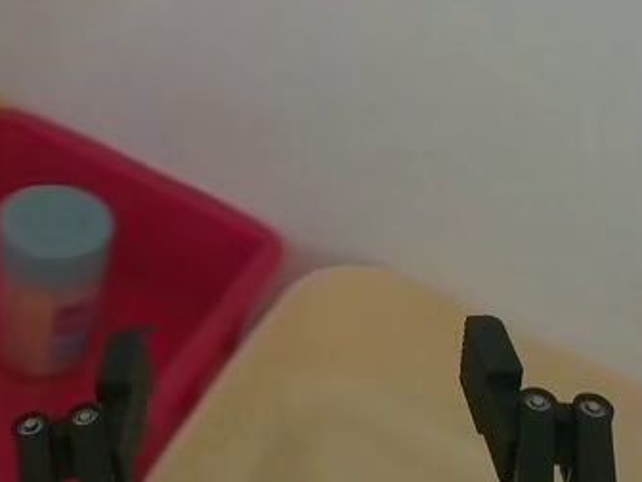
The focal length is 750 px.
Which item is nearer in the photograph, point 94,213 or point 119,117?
point 94,213

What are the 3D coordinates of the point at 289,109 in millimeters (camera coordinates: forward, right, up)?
(353, -15, 62)

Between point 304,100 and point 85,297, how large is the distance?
13.3cm

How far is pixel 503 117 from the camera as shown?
0.316 m

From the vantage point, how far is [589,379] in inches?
14.02

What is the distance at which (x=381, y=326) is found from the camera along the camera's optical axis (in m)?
0.369

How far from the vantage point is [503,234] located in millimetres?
345

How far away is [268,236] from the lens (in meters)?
0.370

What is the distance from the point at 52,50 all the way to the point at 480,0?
22.1 cm

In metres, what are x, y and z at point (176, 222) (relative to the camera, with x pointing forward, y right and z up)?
(0.374, -0.072, 0.009)

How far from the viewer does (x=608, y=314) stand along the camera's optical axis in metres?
0.346

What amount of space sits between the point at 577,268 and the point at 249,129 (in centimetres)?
16.5

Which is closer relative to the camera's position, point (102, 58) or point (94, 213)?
point (94, 213)

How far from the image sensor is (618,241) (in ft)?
1.071

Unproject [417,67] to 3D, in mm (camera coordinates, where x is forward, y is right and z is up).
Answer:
(318, 41, 74)

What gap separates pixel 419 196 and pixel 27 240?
0.174 metres

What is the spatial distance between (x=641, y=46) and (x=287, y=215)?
0.179m

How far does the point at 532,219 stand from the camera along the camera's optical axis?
336mm

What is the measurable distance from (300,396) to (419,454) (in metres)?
0.063

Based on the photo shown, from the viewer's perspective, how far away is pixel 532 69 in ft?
0.987

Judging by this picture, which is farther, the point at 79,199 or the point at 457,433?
the point at 457,433
